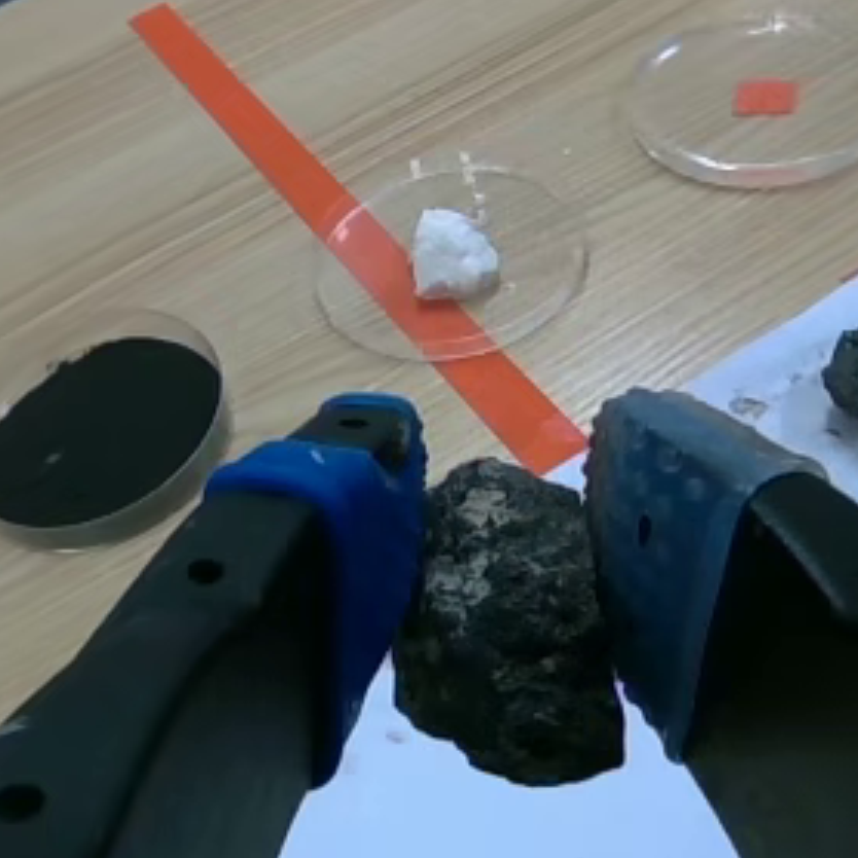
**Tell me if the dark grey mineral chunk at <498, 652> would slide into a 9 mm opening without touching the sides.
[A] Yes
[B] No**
B

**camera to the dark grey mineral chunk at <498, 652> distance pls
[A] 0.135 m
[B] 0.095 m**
A

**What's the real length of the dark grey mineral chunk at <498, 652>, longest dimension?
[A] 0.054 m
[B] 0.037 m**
B

